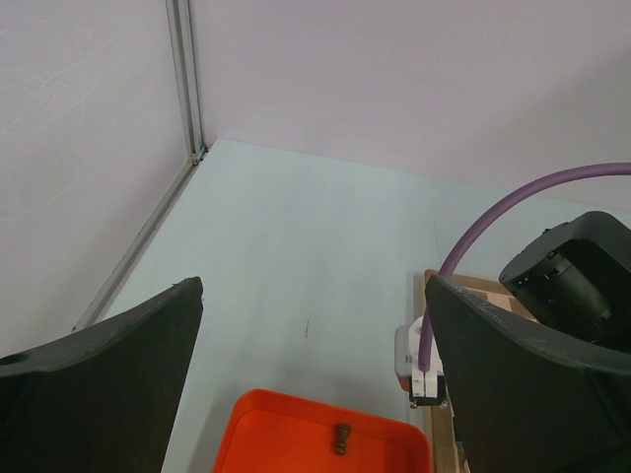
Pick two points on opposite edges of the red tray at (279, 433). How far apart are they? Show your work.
True size: about 18.3 cm
Edges: (225, 431), (420, 431)
Apparent size = 420 - 225 = 195 px
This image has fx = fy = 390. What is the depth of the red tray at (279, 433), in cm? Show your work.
Distance = focal length * true size / apparent size = 390 * 18.3 / 195 = 36.6 cm
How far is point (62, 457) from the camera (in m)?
0.070
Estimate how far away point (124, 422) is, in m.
0.090
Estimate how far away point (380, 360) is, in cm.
46.2
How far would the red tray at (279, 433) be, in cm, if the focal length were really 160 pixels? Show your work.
Distance = focal length * true size / apparent size = 160 * 18.3 / 195 = 15.0 cm
